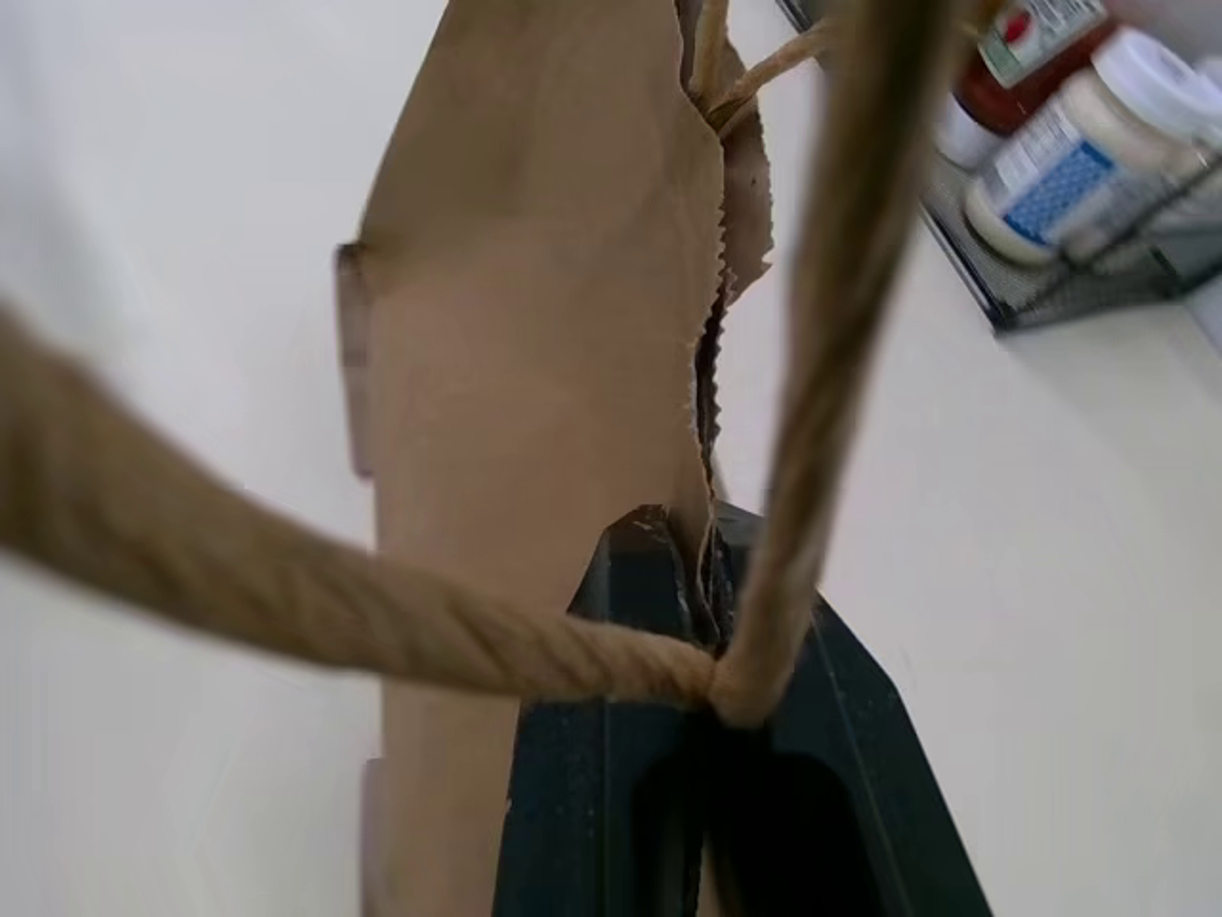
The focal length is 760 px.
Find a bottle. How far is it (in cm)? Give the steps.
Pixel: (1121, 125)
Edge pixels: (1042, 109), (1132, 198)
Size in pixels = √((1132 − 1042)² + (198 − 109)²) = 127 px
Physical size ≈ 6.2 cm
Depth = focal length × physical size ÷ size in pixels = 760 × 6.2 ÷ 127 = 37.1 cm
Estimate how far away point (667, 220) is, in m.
0.099
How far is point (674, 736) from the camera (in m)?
0.060
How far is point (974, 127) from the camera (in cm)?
42.2
